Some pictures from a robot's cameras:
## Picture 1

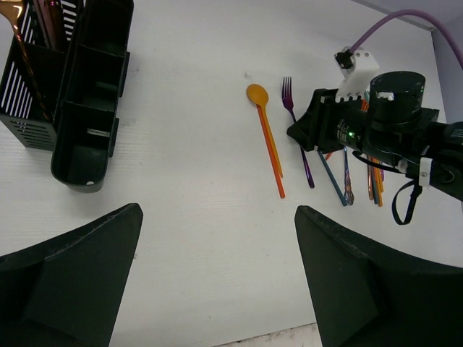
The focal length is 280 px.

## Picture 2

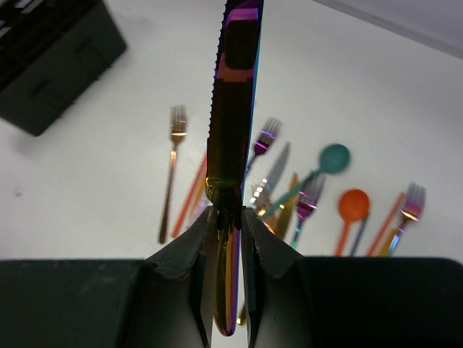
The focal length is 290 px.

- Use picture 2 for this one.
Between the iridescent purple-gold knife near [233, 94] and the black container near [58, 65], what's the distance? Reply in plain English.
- The distance separating the iridescent purple-gold knife near [233, 94] and the black container near [58, 65] is roughly 41.4 centimetres.
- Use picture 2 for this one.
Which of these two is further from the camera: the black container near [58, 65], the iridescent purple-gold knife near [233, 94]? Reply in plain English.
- Of the black container near [58, 65] and the iridescent purple-gold knife near [233, 94], the one farther from the camera is the black container.
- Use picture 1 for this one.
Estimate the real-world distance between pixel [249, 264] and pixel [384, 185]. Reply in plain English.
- Measured in 3D, the distance from pixel [249, 264] to pixel [384, 185] is 36.7 centimetres.
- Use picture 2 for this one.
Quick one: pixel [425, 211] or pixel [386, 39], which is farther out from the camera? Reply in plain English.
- Depth comparison of pixel [386, 39] and pixel [425, 211]: the farther is pixel [386, 39].
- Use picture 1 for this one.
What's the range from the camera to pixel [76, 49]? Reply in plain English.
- Along the camera's viewing axis, pixel [76, 49] is 29.9 centimetres out.
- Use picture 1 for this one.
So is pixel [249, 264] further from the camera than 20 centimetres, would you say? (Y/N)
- Y
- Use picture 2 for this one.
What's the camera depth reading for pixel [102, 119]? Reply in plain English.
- Pixel [102, 119] lies at roughly 46.9 centimetres from the camera.
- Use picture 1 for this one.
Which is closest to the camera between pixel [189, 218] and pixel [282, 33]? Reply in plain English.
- Between pixel [189, 218] and pixel [282, 33], the one closer to the camera is pixel [189, 218].
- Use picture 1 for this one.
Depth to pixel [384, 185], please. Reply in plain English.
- Pixel [384, 185] sits 61.1 centimetres from the camera.
